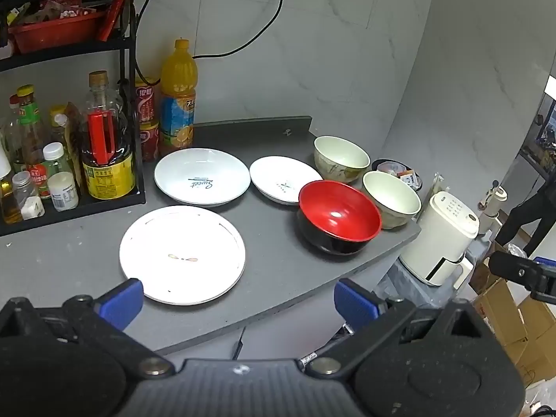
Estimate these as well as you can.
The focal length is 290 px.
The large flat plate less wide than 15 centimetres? No.
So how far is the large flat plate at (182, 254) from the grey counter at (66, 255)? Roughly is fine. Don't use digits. Twenty-one centimetres.
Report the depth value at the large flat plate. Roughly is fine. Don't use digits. Forty-eight centimetres.
